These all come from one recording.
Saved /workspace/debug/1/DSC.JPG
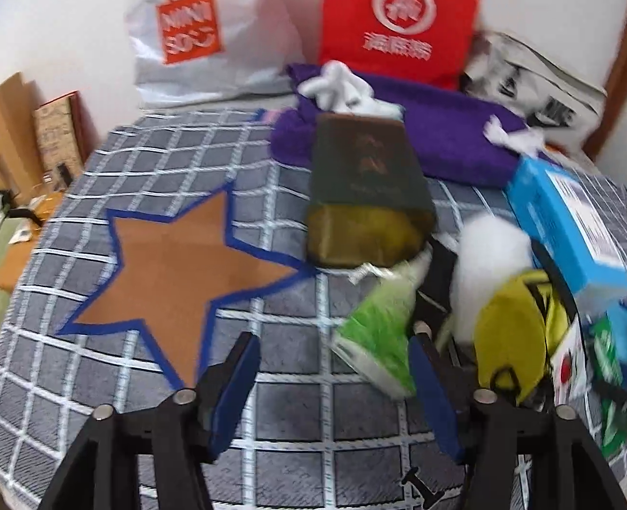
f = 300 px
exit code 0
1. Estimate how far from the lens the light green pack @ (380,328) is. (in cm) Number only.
15.1
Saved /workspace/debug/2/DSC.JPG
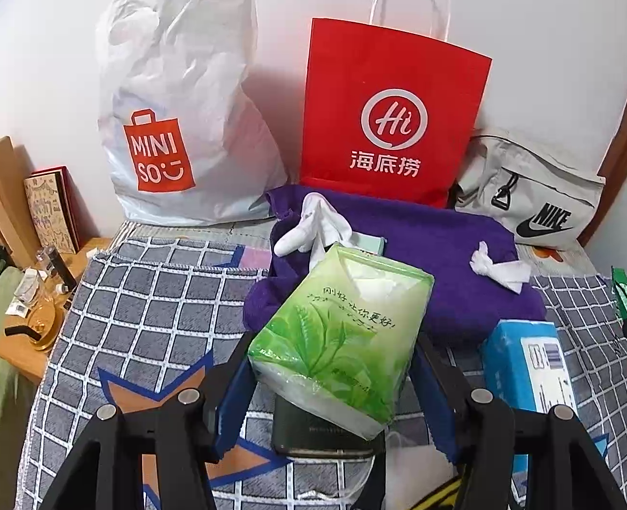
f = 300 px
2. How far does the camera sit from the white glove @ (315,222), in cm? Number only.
34.7
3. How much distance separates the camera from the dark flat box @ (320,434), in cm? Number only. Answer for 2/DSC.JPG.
17.3
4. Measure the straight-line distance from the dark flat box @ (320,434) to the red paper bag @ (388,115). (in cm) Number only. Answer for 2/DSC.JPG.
34.8
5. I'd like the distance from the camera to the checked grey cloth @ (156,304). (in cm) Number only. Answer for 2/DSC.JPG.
30.2
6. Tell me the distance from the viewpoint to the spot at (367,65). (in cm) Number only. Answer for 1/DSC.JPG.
37.9
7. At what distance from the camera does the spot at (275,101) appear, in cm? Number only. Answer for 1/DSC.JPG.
37.2
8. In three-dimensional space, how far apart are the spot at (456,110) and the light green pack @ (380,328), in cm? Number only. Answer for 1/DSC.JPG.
40.7
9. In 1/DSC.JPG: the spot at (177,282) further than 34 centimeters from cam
No
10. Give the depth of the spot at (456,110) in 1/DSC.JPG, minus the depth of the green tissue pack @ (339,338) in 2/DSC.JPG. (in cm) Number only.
29.2
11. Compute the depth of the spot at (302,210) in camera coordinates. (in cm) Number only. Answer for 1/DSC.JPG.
24.0
